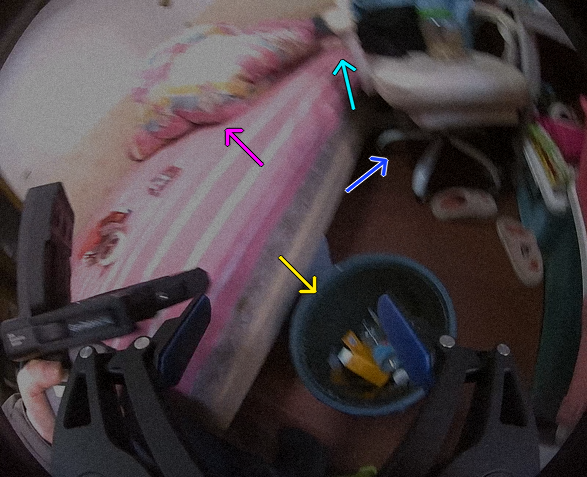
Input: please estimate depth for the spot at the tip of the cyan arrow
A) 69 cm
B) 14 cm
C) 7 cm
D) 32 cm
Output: A)
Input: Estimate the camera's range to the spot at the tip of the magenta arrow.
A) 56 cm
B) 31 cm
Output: A)
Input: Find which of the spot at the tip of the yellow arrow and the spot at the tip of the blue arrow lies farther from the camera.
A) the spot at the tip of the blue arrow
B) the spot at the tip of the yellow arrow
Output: A)
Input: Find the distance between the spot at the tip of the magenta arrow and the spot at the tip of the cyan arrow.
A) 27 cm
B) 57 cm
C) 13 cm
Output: B)
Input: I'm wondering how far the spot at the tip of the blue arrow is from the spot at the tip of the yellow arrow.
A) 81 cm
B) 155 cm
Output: A)
